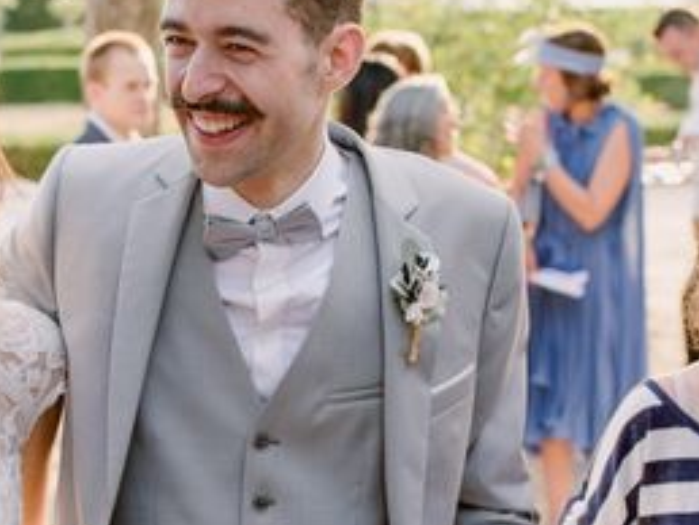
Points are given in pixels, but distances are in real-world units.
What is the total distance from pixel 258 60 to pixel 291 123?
114 mm

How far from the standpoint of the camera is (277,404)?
274cm

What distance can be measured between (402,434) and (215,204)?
0.48 metres

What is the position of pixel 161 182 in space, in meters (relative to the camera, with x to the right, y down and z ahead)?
(-0.31, -0.13, 2.90)

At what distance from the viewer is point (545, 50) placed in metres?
7.37

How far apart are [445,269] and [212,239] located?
384 mm

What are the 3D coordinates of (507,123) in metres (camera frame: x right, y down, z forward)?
(0.89, -0.78, 10.07)

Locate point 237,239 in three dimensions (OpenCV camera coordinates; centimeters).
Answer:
(-18, -4, 281)

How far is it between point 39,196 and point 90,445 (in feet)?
1.57

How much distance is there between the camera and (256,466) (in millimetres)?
2733

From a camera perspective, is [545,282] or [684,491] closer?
[684,491]

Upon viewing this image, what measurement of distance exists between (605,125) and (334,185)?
457cm

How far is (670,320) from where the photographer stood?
11.4m

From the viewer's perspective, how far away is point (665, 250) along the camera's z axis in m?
14.6

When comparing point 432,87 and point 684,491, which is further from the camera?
point 432,87

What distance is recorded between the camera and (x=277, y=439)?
2751mm

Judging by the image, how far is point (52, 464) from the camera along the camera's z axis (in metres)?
3.24

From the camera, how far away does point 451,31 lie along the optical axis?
466 inches

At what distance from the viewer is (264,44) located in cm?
284

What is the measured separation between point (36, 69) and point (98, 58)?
2260cm
